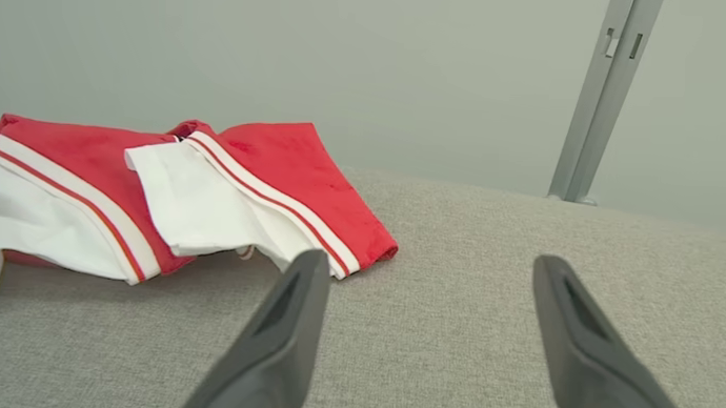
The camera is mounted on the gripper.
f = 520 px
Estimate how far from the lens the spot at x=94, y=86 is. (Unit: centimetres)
68.9 cm

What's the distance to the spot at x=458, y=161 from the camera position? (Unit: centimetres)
75.6 cm

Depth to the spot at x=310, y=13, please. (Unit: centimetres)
65.9 cm

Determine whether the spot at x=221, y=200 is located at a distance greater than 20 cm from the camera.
Yes

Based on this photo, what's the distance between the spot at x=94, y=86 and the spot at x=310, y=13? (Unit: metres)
0.284 m

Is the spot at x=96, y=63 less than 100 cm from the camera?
Yes

